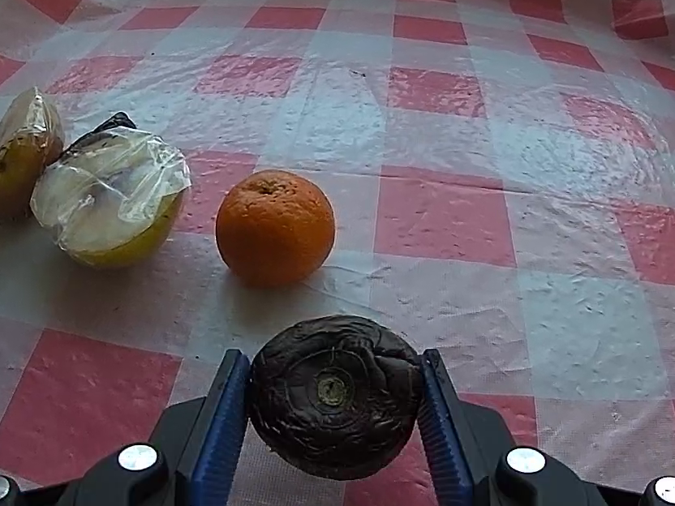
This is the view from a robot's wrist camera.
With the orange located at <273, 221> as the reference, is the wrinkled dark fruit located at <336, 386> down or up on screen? down
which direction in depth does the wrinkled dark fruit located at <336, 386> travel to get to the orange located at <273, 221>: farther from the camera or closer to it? farther
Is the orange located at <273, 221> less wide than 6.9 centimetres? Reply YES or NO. YES
